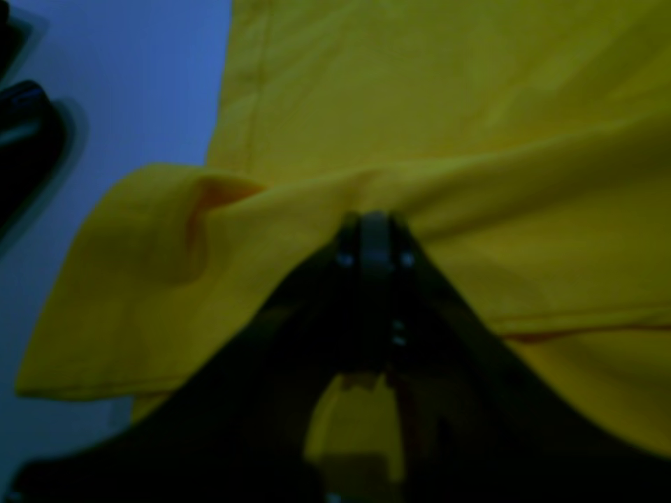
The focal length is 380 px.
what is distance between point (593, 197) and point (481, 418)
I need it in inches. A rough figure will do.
It comes to 4 inches.
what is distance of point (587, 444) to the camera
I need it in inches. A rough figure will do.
It's 2 inches away.
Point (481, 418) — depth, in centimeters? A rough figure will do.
Roughly 6 centimeters from the viewpoint.
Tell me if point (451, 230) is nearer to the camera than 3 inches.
No
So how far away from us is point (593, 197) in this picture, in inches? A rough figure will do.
It's about 5 inches away.
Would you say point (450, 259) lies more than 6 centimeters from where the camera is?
Yes
